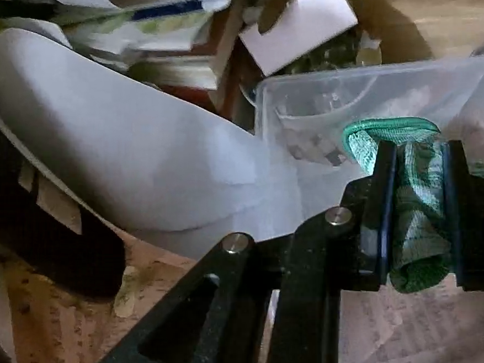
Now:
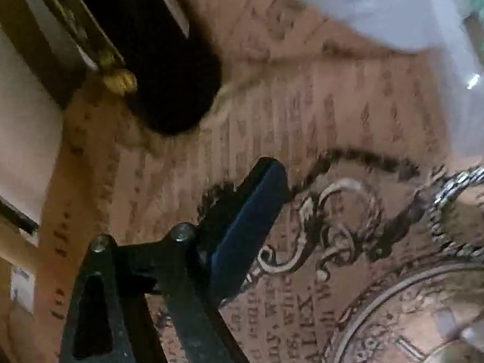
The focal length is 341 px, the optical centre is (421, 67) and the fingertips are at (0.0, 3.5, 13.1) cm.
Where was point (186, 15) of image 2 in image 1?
[76, 208]
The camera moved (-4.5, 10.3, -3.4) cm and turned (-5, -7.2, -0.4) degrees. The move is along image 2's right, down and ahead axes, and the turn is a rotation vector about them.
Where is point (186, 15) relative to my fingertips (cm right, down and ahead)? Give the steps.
Match in image 1: (76, 208)
Lens distortion: too large to triangulate
Depth: about 17.0 cm
Right of the camera: about -14.4 cm
Down from the camera: about -3.2 cm
From the fingertips = (right, down, depth) - fingertips = (-14.4, -3.2, 17.0) - (0.0, 3.5, 13.1) = (-14.4, -6.7, 3.9) cm
Between the fingers? no
